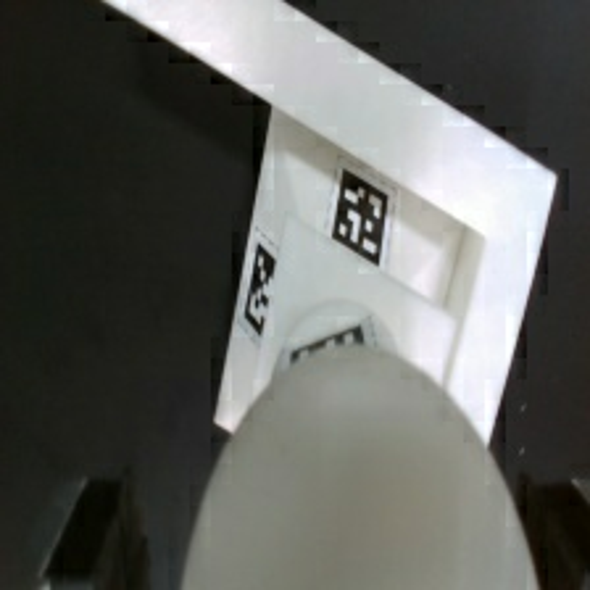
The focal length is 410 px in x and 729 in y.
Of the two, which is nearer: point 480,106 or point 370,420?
point 370,420

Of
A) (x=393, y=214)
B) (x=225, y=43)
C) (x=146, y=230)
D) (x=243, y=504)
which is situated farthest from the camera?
(x=146, y=230)

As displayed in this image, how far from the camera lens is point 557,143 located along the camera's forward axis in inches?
7.18

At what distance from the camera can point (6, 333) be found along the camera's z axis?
204mm

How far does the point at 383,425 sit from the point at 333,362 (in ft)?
0.035

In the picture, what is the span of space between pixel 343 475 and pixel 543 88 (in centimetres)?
16.2

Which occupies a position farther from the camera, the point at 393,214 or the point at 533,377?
the point at 533,377

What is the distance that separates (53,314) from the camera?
0.661ft

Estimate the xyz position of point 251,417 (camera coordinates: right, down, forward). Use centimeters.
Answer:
(-0.9, 1.3, 7.4)

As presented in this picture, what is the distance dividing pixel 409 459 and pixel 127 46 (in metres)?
0.168

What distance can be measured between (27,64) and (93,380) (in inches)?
3.42

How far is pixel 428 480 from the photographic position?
0.224 feet

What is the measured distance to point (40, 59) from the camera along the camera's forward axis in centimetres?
18.7

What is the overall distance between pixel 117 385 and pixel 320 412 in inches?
6.40

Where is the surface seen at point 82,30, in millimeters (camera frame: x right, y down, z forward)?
(-96, -65, 185)

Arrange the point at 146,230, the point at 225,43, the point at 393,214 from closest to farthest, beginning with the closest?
the point at 225,43, the point at 393,214, the point at 146,230

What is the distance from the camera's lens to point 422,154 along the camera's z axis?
15.6 cm

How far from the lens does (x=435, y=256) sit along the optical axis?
6.96 inches

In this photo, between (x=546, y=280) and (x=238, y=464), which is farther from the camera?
(x=546, y=280)

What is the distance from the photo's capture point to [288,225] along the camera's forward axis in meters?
0.127

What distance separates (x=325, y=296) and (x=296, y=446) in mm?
61

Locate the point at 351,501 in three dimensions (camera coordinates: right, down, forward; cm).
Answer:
(0.9, 1.9, 6.8)

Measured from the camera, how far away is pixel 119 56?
18.6 centimetres
